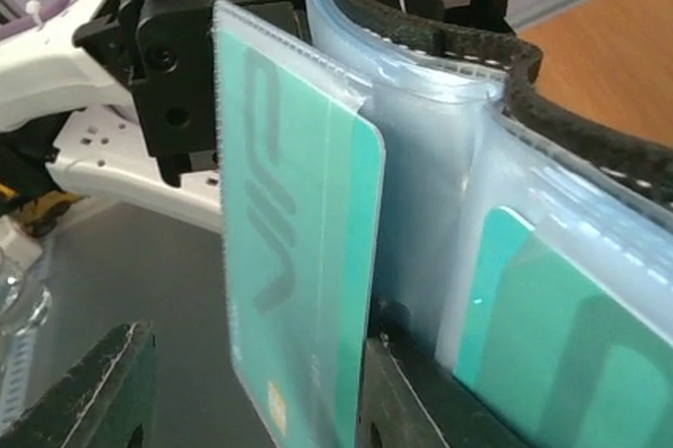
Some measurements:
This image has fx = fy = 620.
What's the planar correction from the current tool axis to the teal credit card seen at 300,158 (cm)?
right: 0.6, up: 2.9
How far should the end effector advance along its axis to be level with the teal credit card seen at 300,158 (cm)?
1.0
